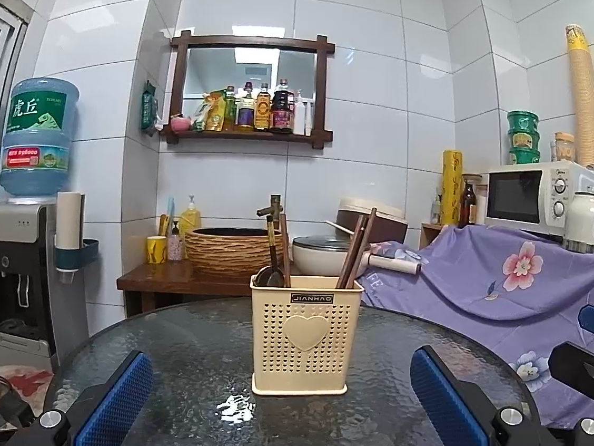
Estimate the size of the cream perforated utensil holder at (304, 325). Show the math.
Physical span ≈ 16.7 cm
Edge pixels: (306, 276), (308, 394)
Apparent span = √((308 - 306)² + (394 - 276)²) = 118 px
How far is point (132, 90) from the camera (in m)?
0.950
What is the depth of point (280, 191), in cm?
143.9
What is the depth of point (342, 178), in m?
1.453
